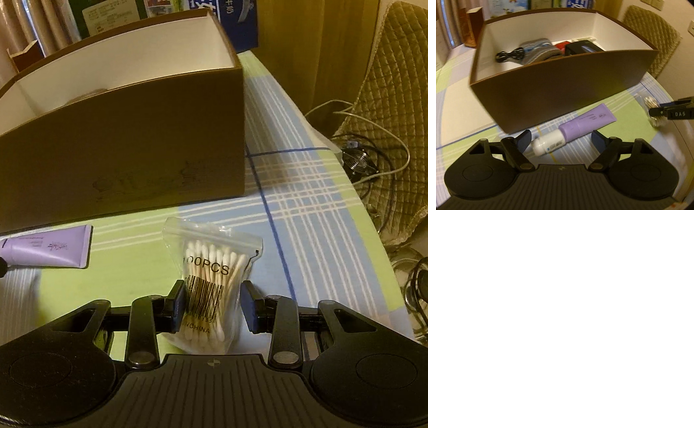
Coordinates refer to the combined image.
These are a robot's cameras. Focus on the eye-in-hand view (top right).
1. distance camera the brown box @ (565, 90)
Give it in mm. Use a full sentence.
The brown box @ (565, 90) is at a depth of 151 millimetres.
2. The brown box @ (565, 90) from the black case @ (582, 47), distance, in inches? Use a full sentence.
The straight-line distance between the brown box @ (565, 90) and the black case @ (582, 47) is 6.5 inches.
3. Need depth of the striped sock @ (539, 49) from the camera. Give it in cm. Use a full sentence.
Seen from the camera, the striped sock @ (539, 49) lies at a depth of 24.1 centimetres.
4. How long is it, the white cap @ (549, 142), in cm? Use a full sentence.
The object referred to as the white cap @ (549, 142) is roughly 4.7 centimetres long.
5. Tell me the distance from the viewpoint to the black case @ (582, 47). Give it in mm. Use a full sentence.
The black case @ (582, 47) has a depth from the camera of 260 millimetres.
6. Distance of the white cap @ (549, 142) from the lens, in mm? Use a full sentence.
The z-distance from the camera to the white cap @ (549, 142) is 157 millimetres.
